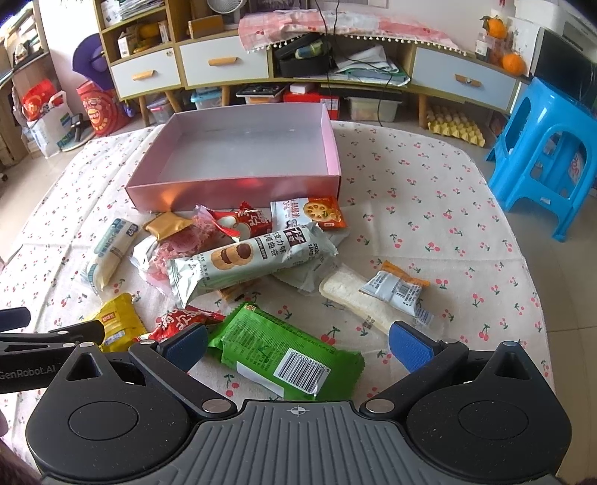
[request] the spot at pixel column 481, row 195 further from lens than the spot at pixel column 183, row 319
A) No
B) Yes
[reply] B
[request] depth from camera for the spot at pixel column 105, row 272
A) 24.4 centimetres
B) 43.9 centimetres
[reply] A
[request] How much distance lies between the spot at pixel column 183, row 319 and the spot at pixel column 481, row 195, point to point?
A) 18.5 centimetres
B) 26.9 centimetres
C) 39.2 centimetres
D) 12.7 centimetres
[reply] C
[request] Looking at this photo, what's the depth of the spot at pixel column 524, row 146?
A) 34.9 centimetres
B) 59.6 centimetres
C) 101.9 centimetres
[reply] B
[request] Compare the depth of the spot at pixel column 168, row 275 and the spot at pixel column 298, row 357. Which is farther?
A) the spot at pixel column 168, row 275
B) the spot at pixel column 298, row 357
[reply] A
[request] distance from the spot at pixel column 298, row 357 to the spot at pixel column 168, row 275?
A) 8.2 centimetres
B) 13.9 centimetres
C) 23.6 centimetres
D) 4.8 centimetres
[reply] B
